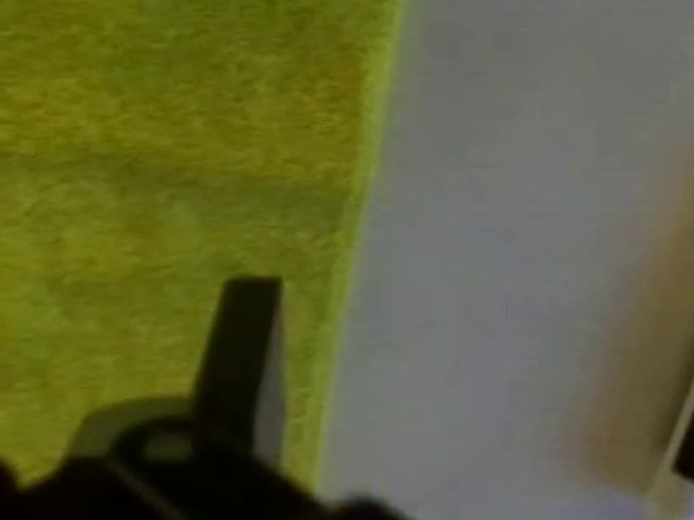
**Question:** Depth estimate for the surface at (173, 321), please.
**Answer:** 359 millimeters

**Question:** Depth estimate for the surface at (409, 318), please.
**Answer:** 366 millimeters

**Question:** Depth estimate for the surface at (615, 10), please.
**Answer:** 330 millimeters

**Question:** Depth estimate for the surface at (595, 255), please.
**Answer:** 362 millimeters

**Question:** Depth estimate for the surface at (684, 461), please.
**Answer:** 388 millimeters

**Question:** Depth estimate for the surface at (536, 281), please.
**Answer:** 364 millimeters

